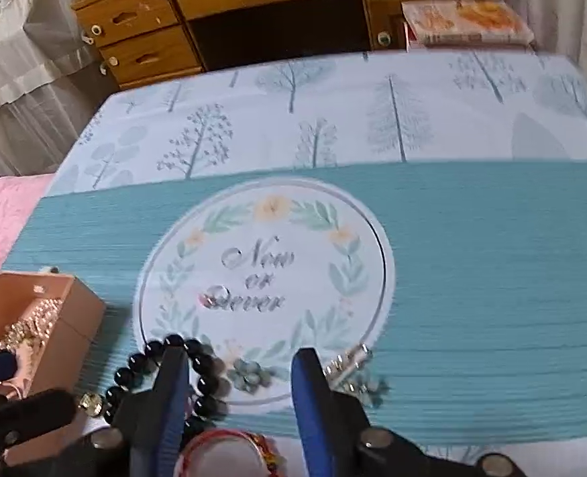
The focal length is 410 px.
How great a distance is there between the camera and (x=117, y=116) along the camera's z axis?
52.0cm

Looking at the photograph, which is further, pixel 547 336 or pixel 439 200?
pixel 439 200

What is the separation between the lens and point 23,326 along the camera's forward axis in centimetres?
31.5

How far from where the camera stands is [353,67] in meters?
0.451

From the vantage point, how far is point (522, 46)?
0.641 meters

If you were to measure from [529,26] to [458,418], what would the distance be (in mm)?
848

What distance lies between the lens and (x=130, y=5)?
3.147 ft

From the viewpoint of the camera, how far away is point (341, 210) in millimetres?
326

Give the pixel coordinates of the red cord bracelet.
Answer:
[235,475]

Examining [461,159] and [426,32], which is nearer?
[461,159]

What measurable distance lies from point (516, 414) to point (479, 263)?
0.107m

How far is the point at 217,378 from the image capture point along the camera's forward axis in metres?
0.257

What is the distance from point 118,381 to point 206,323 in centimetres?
7.8

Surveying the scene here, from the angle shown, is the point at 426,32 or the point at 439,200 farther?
the point at 426,32

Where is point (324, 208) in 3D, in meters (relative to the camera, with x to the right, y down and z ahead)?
(0.025, -0.024, 0.330)

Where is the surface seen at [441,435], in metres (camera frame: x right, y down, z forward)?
(0.089, 0.111, 0.207)

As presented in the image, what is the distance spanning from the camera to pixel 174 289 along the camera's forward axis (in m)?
0.314

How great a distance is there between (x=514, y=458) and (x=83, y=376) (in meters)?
0.309
